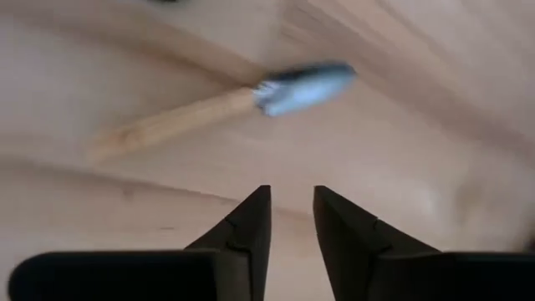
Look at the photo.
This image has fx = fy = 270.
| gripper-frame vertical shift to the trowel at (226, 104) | up 2.8 cm |
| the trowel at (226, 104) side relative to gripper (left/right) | left |
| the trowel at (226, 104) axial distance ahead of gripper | 6.0 cm |
